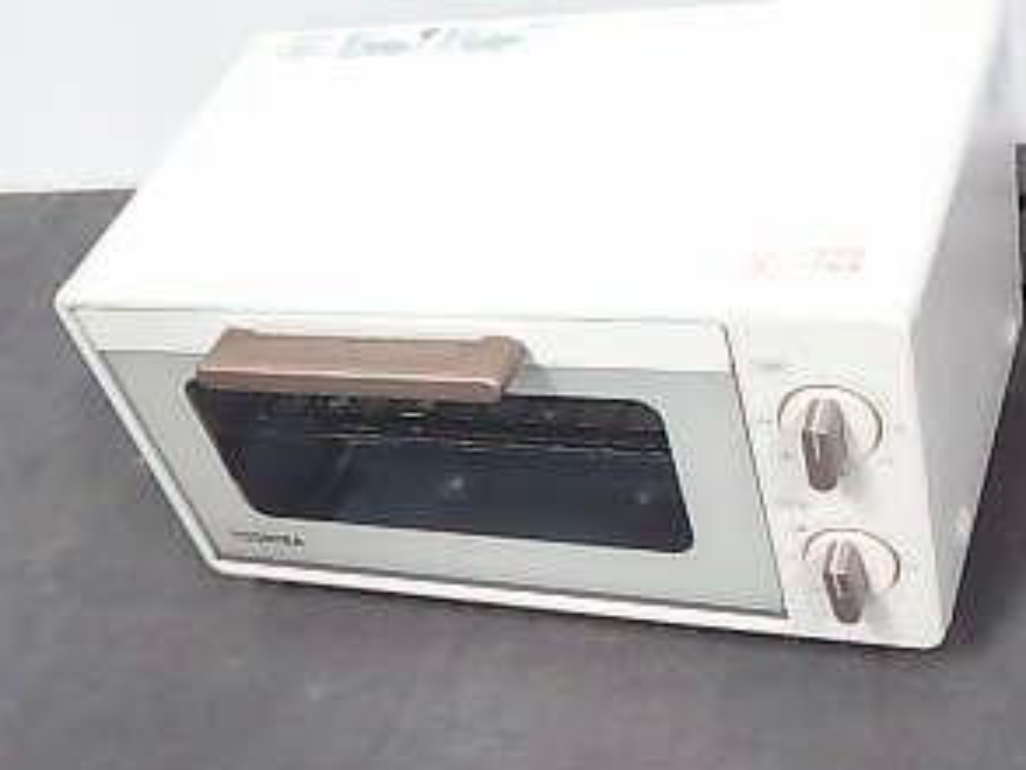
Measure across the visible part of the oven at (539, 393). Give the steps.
Real span ≈ 26.8 cm
Edges: (517, 606), (581, 14)
Apparent span = √((581 − 517)² + (606 − 14)²) = 595 px
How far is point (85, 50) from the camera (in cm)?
104.0
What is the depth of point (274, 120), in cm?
72.6
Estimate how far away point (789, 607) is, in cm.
65.2
